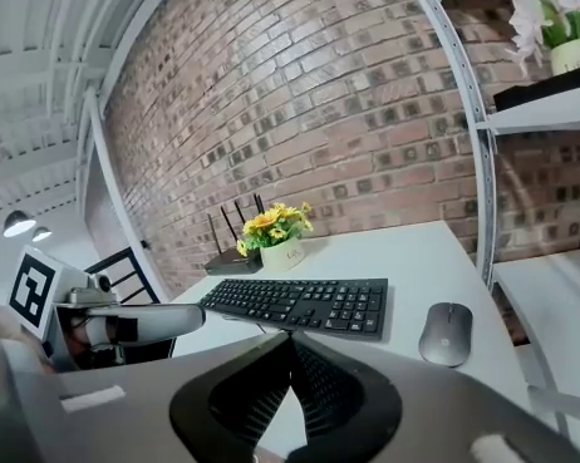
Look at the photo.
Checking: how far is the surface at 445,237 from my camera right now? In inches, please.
about 15.4 in
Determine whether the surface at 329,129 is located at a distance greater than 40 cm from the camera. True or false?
true
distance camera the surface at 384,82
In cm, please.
about 42.2 cm
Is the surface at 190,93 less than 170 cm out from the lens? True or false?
true
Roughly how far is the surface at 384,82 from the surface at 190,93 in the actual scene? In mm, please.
about 838 mm
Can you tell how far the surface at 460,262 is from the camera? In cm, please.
about 29.1 cm
